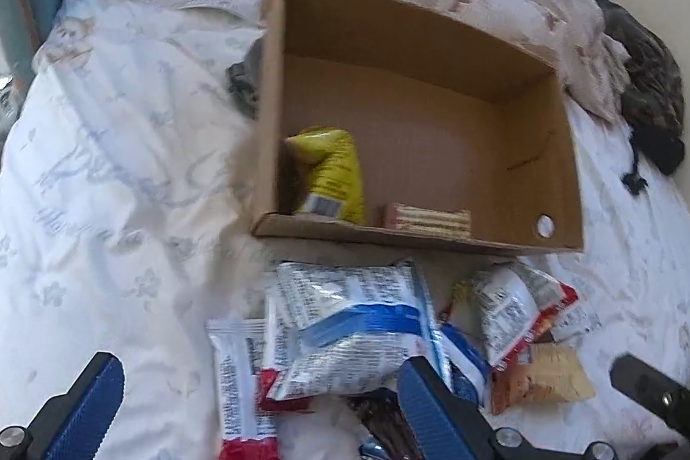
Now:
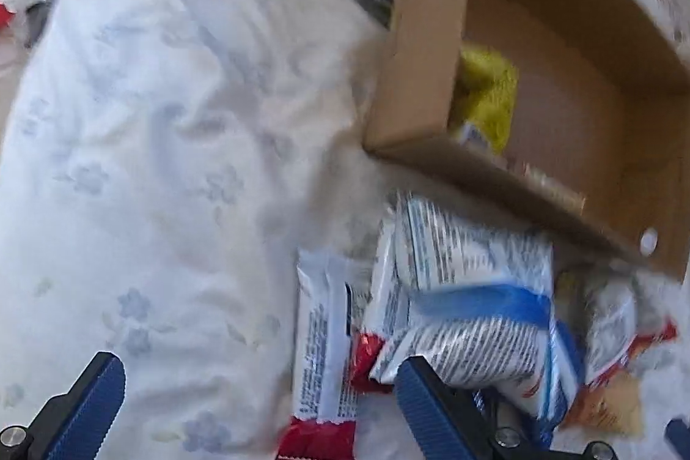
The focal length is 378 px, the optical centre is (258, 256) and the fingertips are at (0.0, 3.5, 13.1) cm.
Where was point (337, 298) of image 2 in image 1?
[240, 349]
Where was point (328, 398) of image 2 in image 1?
[247, 422]
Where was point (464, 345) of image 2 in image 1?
[333, 359]
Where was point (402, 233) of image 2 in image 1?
[278, 291]
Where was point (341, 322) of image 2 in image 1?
[245, 365]
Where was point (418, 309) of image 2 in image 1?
[305, 343]
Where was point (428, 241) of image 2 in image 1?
[297, 292]
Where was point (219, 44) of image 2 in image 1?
[130, 176]
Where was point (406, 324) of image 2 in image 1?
[297, 356]
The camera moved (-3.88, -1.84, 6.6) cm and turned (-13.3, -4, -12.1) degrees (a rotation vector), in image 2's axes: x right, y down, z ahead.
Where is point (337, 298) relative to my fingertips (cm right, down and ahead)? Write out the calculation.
Match in image 1: (240, 349)
Lens distortion: small
Corrected for the turn = (240, 349) rotated by (13.3, 4, 12.1) degrees = (257, 257)
Disparity in x = 257 - 337 = -80 px
Pixels from centre = 257 - 258 = -1 px
Depth = (focal length * move right - pixels from centre * move ahead) / disparity = (378 * (-3.88) - (-1) * 6.6) / (-80) = (-1466.64 - (-6.6)) / (-80) = -1460.04 / (-80) = 18.3 cm
Right of the camera = (x - centre x) * depth / focal length = (337 - 258) * 18.3 / 378 = 3.8 cm
Down from the camera = (y - centre y) * depth / focal length = (298 - 256) * 18.3 / 378 = 2.0 cm
From the fingertips = (right, down, depth) - fingertips = (3.8, 2.0, 18.3) - (0.0, 3.5, 13.1) = (3.8, -1.5, 5.2) cm
Between the fingers? no
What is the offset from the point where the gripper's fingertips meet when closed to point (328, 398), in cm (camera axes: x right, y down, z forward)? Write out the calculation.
Match in image 1: (247, 422)
Lens distortion: too large to triangulate
Depth ~ 16.1 cm
Right of the camera ~ 3.2 cm
Down from the camera ~ 6.5 cm
From the fingertips = (right, down, depth) - fingertips = (3.2, 6.5, 16.1) - (0.0, 3.5, 13.1) = (3.2, 3.0, 3.0) cm
Between the fingers? no
